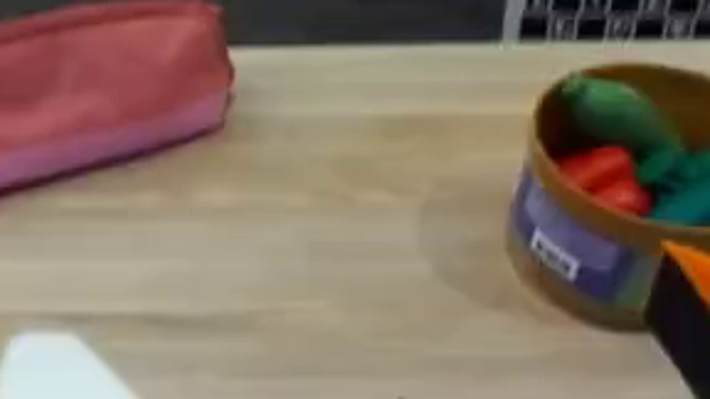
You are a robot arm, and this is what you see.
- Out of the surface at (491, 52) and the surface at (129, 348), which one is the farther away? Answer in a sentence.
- Comparing the surface at (491, 52) with the surface at (129, 348), the object at greater depth is the surface at (491, 52).
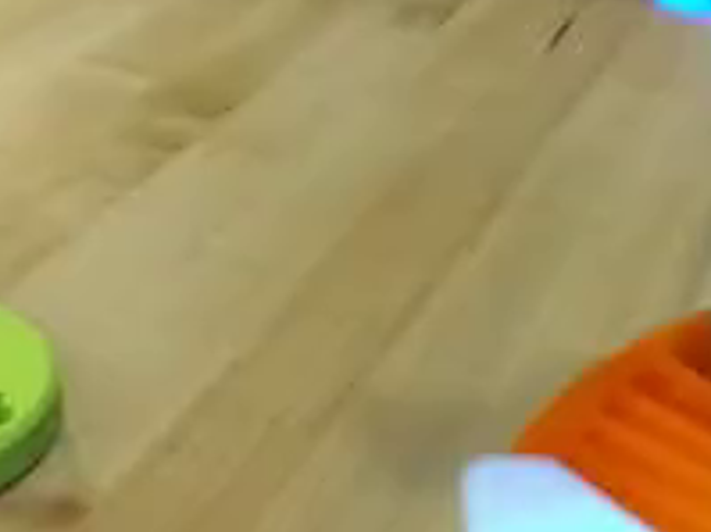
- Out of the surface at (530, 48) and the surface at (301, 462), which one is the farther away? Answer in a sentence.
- Comparing the surface at (530, 48) with the surface at (301, 462), the object at greater depth is the surface at (530, 48).
